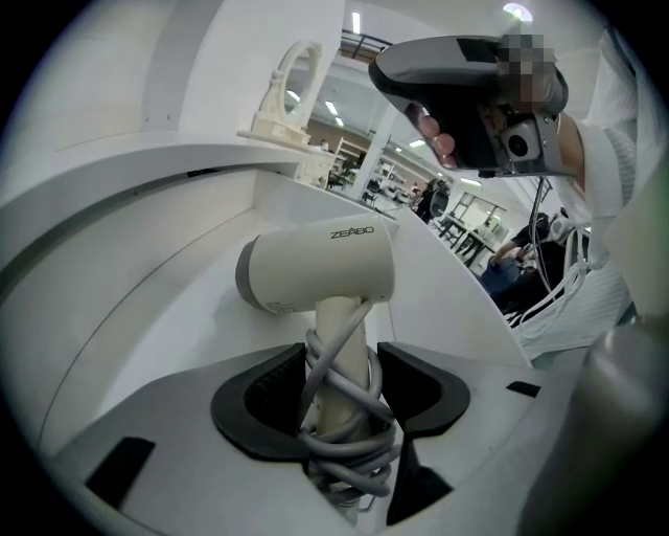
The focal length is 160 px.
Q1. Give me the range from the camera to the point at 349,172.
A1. 163.7 inches from the camera.

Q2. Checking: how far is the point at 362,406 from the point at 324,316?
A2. Roughly 2.4 inches.

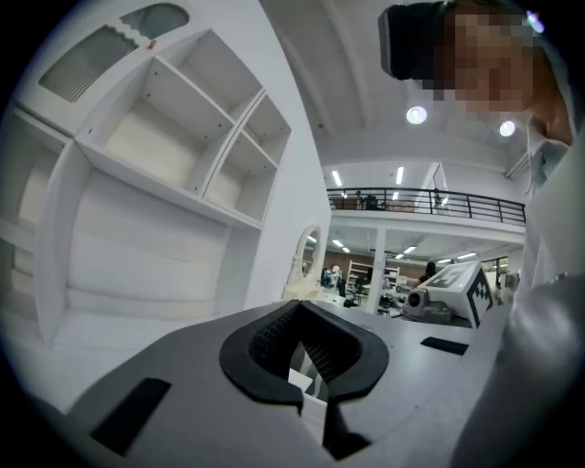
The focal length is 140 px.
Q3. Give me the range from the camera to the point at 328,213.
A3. 88.1 inches from the camera.

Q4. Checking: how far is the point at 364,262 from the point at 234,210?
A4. Roughly 210.1 inches.

